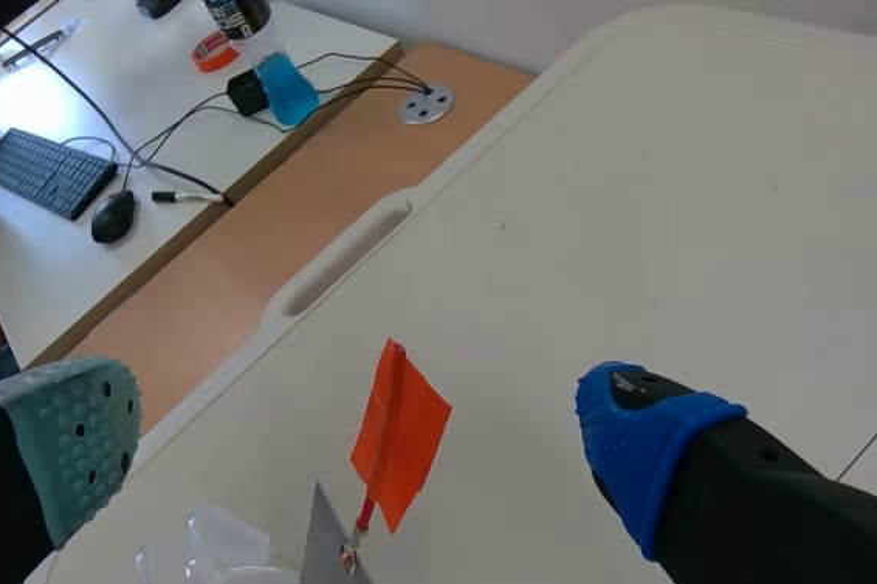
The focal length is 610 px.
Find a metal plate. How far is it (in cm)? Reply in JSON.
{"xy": [422, 109], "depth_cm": 79.1}
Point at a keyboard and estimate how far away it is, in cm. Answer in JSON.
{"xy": [56, 177], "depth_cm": 100.1}
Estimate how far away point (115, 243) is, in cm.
86.0
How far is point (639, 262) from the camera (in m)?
0.302
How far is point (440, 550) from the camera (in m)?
0.264
